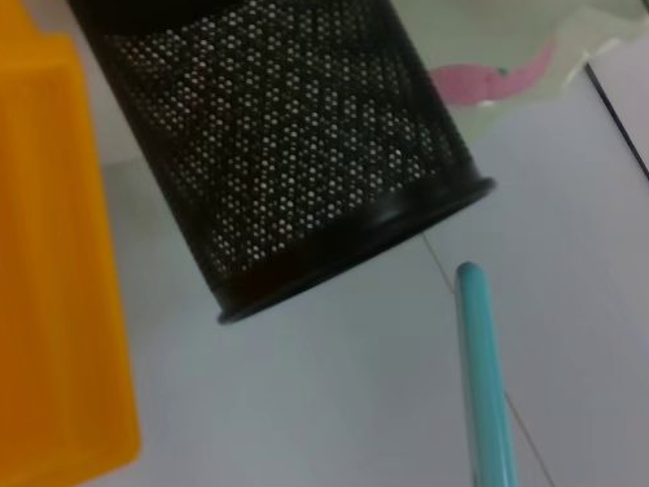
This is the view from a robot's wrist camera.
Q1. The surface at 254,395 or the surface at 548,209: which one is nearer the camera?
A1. The surface at 254,395.

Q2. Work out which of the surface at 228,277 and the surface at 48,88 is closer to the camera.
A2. The surface at 48,88.

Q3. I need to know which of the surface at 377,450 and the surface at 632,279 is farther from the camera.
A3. The surface at 632,279.

